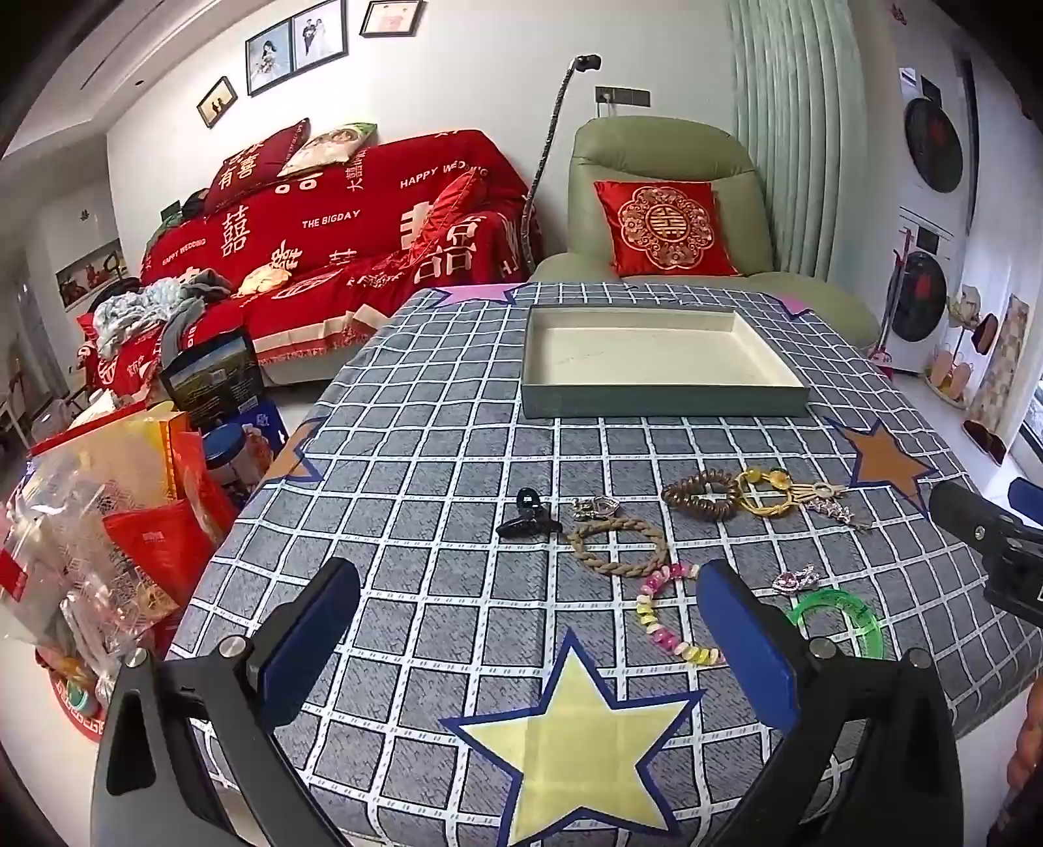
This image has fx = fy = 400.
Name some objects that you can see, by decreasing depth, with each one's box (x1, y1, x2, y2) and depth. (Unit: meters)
- red covered sofa: [80, 130, 527, 395]; 1.472 m
- red cushion: [204, 118, 310, 216]; 1.270 m
- green armchair: [532, 116, 879, 349]; 1.124 m
- red cushion: [595, 181, 741, 277]; 1.060 m
- red cushion: [406, 167, 486, 264]; 1.053 m
- shallow rectangular box: [522, 304, 810, 418]; 0.437 m
- brown coil hair tie: [661, 469, 741, 522]; 0.276 m
- silver hair clip: [572, 495, 621, 521]; 0.274 m
- yellow hair tie: [736, 467, 795, 518]; 0.270 m
- black hair clip: [496, 488, 563, 539]; 0.257 m
- silver hair clip: [804, 499, 872, 532]; 0.247 m
- brown braided hair tie: [567, 518, 669, 577]; 0.237 m
- silver hair clip: [772, 565, 819, 596]; 0.203 m
- beaded bracelet: [636, 564, 724, 666]; 0.181 m

